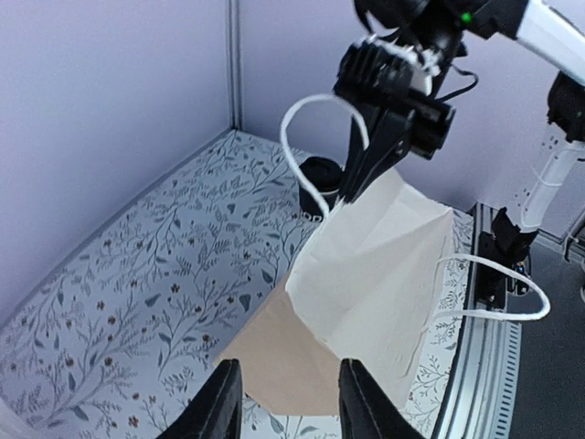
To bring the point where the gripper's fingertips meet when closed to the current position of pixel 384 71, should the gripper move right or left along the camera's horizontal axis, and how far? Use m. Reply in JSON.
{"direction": "right", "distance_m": 0.051}

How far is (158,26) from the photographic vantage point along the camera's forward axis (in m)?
0.53

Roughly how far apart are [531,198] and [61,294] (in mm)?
838

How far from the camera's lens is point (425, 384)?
0.40m

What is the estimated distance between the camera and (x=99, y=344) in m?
0.41

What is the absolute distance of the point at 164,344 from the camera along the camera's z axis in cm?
42.7

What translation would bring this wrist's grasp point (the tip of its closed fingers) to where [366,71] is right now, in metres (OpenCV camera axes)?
(0.042, -0.131, 0.062)

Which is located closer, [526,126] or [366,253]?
[366,253]

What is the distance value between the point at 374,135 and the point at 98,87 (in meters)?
0.52

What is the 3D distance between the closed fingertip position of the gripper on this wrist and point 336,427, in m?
0.36

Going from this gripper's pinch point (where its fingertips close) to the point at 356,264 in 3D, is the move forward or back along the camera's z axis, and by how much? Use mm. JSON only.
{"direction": "forward", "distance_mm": 146}

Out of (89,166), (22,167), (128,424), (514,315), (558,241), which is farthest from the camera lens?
(558,241)

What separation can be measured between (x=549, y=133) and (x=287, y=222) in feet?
1.66

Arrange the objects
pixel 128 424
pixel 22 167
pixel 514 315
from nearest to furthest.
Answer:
pixel 128 424 → pixel 22 167 → pixel 514 315

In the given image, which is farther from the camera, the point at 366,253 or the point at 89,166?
the point at 89,166

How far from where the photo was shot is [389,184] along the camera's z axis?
29.0 centimetres

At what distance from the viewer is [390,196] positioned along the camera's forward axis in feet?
0.96

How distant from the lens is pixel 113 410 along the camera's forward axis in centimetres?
33.9

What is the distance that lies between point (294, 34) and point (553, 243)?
2.801 feet

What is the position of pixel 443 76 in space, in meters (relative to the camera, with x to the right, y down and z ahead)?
(0.137, -0.123, 0.236)

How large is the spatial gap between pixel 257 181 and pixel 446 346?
52.4 centimetres

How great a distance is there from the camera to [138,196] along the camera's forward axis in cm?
66.1

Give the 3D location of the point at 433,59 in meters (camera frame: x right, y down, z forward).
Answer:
(0.120, -0.130, 0.220)

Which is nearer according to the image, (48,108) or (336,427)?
(336,427)

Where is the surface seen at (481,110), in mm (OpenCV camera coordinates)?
(430, -236, 583)

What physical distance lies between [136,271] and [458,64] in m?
0.77

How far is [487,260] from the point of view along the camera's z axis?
1.734ft
